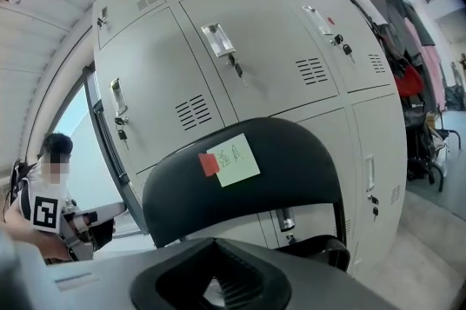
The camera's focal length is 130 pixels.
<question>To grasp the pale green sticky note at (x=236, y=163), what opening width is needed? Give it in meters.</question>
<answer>I'd say 0.065 meters.</answer>
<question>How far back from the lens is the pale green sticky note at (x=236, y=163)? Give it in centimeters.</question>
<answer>Depth: 23.1 centimeters.</answer>
